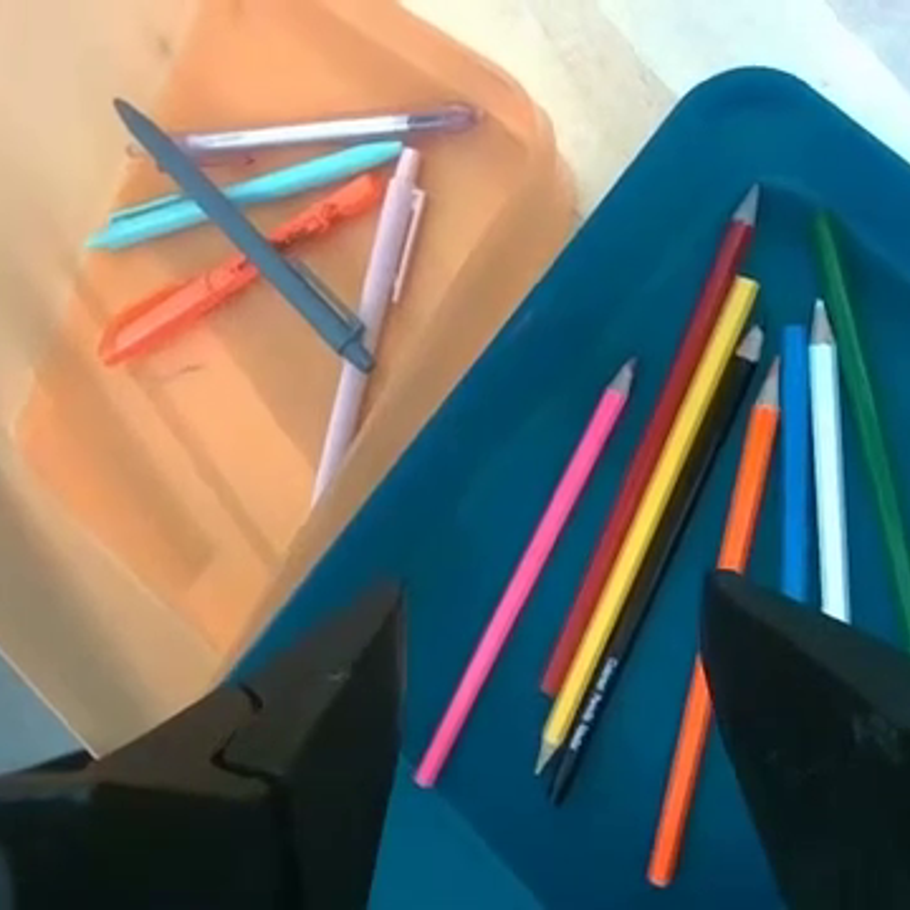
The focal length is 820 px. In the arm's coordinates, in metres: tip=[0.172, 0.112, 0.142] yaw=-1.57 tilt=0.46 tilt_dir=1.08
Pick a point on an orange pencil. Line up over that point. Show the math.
Orange pencil: pixel (767, 405)
Spot straight below the gripper: (709, 455)
Gap right in the image ≈ 0.015 m
Gap up in the image ≈ 0.016 m
Image right, in the arm's axes = (cos(yaw), sin(yaw)) = (cos(-1.57), sin(-1.57)) = (0.001, -1.000)
Image up, in the arm's axes = (-sin(yaw), cos(yaw)) = (1.000, 0.001)
Move = gap right · image right + gap up · image up = 0.015 · (0.001, -1.000) + 0.016 · (1.000, 0.001) = (0.016, -0.015) m
Target = tip + move = (0.172, 0.112) + (0.016, -0.015) = (0.188, 0.097) m
Distance to move = √(0.016² + (-0.015)²) = 0.022 m
Lined up before the move (within 0.02 m)? 0.022 ≥ 0.02, so no
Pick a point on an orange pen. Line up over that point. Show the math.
Orange pen: pixel (160, 314)
Spot straight below the gripper: (709, 455)
Gap right in the image ≈ -0.212 m
Gap up in the image ≈ 0.043 m
Image right, in the arm's axes = (cos(yaw), sin(yaw)) = (cos(-1.57), sin(-1.57)) = (0.001, -1.000)
Image up, in the arm's axes = (-sin(yaw), cos(yaw)) = (1.000, 0.001)
Move = gap right · image right + gap up · image up = -0.212 · (0.001, -1.000) + 0.043 · (1.000, 0.001) = (0.043, 0.212) m
Target = tip + move = (0.172, 0.112) + (0.043, 0.212) = (0.215, 0.324) m
Distance to move = √(0.043² + 0.212²) = 0.216 m
Lined up before the move (within 0.02 m)? 0.216 ≥ 0.02, so no
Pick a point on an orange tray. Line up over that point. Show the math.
Orange tray: pixel (87, 489)
Spot straight below the gripper: (709, 455)
Gap right in the image ≈ -0.262 m
Gap up in the image ≈ -0.031 m
Image right, in the arm's axes = (cos(yaw), sin(yaw)) = (cos(-1.57), sin(-1.57)) = (0.001, -1.000)
Image up, in the arm's axes = (-sin(yaw), cos(yaw)) = (1.000, 0.001)
Move = gap right · image right + gap up · image up = -0.262 · (0.001, -1.000) + (-0.031) · (1.000, 0.001) = (-0.031, 0.262) m
Target = tip + move = (0.172, 0.112) + (-0.031, 0.262) = (0.141, 0.374) m
Distance to move = √((-0.031)² + 0.262²) = 0.264 m
Lined up before the move (within 0.02 m)? 0.264 ≥ 0.02, so no
